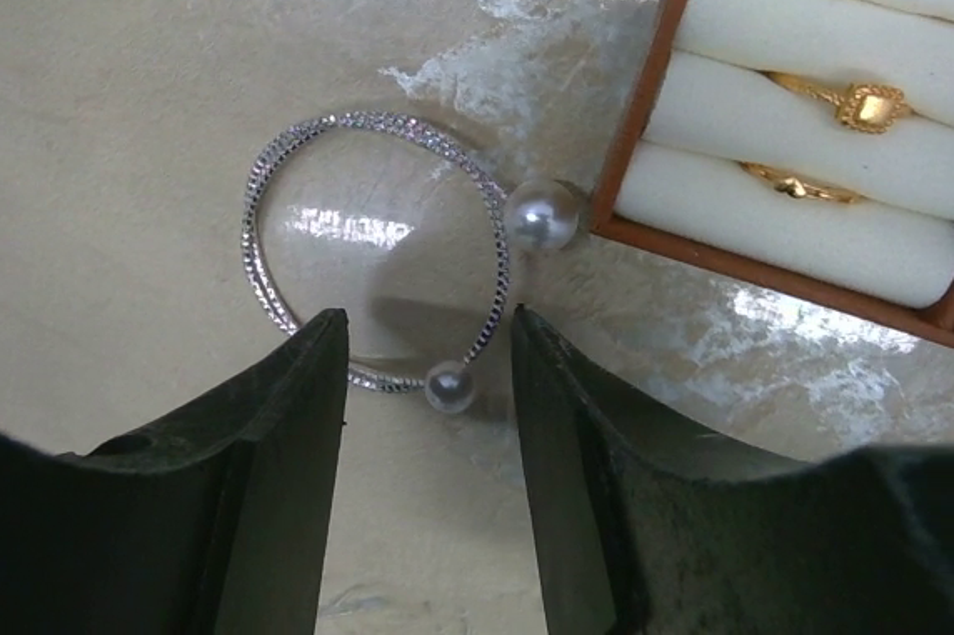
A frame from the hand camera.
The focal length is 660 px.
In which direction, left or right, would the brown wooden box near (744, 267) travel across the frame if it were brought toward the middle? left
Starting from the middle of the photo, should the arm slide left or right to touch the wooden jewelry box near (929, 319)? right
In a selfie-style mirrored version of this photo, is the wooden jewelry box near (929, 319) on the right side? no
